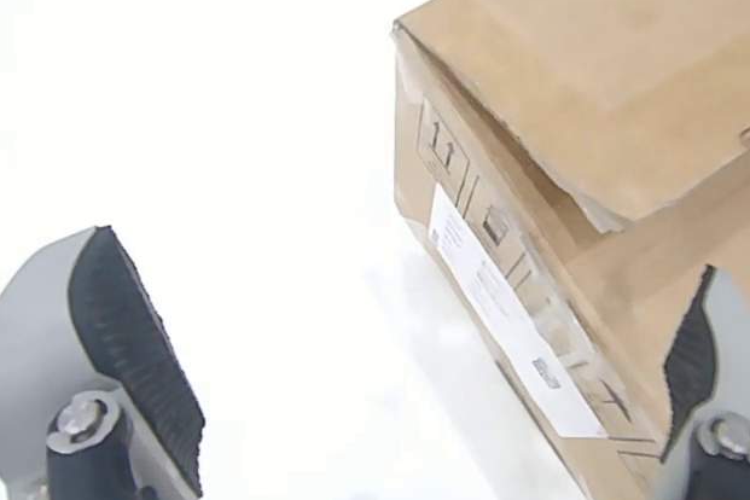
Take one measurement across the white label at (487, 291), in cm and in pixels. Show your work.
Real size ≈ 12.7 cm
Edge pixels: (432, 208), (583, 437)
Apparent size = √((583 − 432)² + (437 − 208)²) = 274 px
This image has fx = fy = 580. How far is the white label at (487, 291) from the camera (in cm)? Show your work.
Depth = focal length × real size ÷ apparent size = 580 × 12.7 ÷ 274 = 26.9 cm
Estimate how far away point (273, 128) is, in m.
0.371
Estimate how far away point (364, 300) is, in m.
0.344
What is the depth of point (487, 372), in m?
0.338
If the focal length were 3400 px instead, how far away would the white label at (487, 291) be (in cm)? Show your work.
Depth = focal length × real size ÷ apparent size = 3400 × 12.7 ÷ 274 = 157.6 cm
